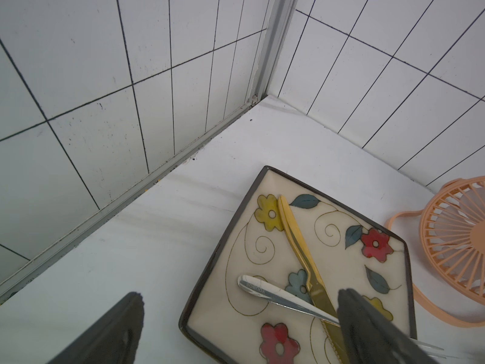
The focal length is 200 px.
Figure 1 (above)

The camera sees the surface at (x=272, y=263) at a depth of 22.4 cm.
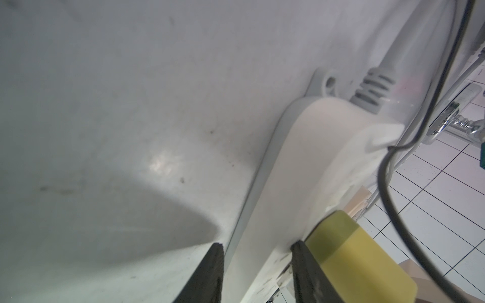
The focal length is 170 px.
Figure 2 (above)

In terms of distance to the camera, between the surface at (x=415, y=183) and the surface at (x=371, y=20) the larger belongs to the surface at (x=415, y=183).
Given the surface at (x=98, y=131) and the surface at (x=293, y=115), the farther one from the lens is the surface at (x=293, y=115).
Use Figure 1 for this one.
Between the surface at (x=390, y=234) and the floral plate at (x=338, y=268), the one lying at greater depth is the surface at (x=390, y=234).
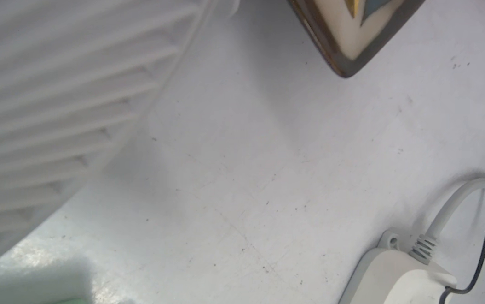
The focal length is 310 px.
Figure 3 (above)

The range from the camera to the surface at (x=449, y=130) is 19.7 cm.
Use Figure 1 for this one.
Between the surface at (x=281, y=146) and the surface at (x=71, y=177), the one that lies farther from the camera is the surface at (x=281, y=146).
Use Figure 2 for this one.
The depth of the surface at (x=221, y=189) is 6.8 cm.
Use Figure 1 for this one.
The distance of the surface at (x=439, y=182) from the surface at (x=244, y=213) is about 37.7 cm.
